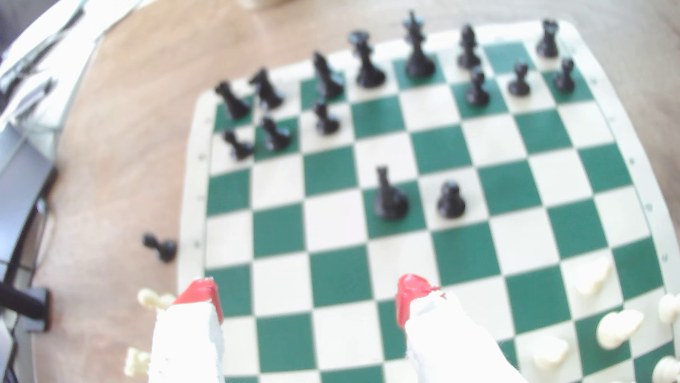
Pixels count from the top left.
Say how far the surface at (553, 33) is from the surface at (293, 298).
0.250 m
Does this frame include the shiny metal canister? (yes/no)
no
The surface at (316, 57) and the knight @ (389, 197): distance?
0.112 m
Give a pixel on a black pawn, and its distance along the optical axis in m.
(451, 200), 0.237 m
